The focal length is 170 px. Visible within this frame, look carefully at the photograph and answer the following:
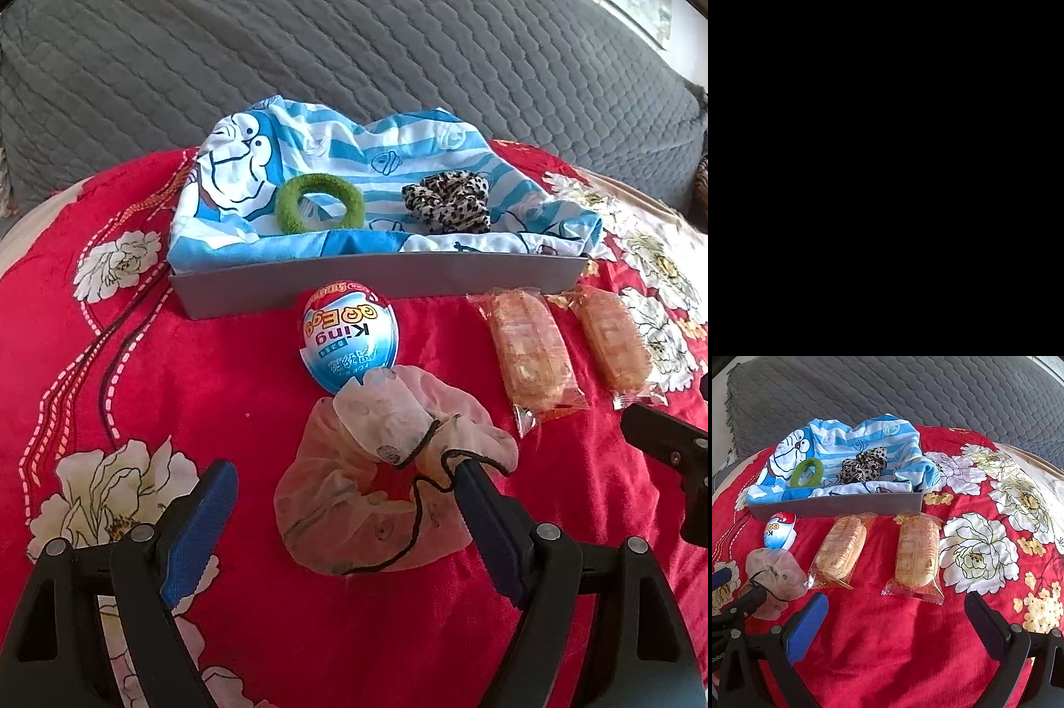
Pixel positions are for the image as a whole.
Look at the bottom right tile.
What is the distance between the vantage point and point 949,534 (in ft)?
0.613

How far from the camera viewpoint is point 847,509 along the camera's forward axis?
0.711 ft

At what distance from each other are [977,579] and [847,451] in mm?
360

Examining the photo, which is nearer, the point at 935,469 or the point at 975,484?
the point at 935,469

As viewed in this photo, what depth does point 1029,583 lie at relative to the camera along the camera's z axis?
0.134 m

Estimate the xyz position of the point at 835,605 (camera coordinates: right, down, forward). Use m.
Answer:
(-0.053, 0.071, 0.147)

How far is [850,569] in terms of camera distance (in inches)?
6.29

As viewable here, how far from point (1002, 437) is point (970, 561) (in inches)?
26.91

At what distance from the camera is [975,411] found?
0.452m

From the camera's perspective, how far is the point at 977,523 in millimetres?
190

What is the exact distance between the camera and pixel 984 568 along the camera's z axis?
0.154 metres

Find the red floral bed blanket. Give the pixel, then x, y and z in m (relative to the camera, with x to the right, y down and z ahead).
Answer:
(898, 640), at (0.009, 0.096, 0.125)

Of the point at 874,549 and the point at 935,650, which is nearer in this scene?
the point at 935,650

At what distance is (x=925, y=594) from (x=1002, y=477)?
0.279 meters

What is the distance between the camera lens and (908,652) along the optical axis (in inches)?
4.65

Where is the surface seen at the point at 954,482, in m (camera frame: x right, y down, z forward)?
(0.109, -0.085, 0.251)

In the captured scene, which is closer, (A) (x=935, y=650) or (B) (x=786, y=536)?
(A) (x=935, y=650)

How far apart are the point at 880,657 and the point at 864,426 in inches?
15.70
